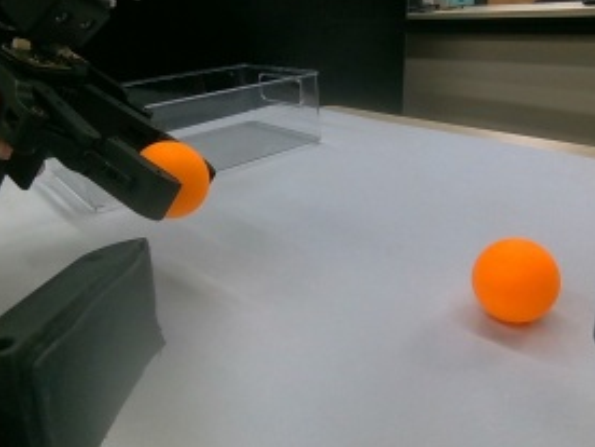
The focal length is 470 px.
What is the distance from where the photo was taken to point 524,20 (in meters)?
1.403

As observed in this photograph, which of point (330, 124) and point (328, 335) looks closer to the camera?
point (328, 335)

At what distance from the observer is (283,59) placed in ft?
3.243

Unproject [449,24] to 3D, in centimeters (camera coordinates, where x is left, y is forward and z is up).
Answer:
(-53.7, 160.8, 69.8)

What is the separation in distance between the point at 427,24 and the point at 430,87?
22.4cm

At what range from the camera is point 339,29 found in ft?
3.537

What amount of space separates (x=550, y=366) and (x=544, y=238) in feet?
0.391

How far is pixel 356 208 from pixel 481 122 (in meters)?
1.462

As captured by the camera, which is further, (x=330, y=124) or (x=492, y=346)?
(x=330, y=124)

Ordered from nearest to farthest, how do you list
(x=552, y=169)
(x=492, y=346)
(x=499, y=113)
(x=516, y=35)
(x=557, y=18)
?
1. (x=492, y=346)
2. (x=552, y=169)
3. (x=557, y=18)
4. (x=516, y=35)
5. (x=499, y=113)

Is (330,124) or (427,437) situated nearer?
(427,437)

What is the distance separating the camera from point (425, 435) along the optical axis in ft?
0.563

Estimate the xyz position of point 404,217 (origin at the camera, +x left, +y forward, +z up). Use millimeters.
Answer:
(-79, 338, 5)

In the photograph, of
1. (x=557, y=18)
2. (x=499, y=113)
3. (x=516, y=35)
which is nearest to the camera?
(x=557, y=18)

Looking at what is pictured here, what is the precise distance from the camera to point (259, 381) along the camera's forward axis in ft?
0.683

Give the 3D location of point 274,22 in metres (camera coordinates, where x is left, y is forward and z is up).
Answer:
(0.044, 0.954, 0.406)

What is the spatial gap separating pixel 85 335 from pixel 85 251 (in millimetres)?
299

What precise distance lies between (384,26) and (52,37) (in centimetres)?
108.6

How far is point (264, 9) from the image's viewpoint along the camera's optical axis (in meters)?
0.929

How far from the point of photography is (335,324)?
9.29 inches

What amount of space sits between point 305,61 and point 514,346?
0.925 m

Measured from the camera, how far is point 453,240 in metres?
0.298

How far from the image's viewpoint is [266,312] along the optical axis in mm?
253
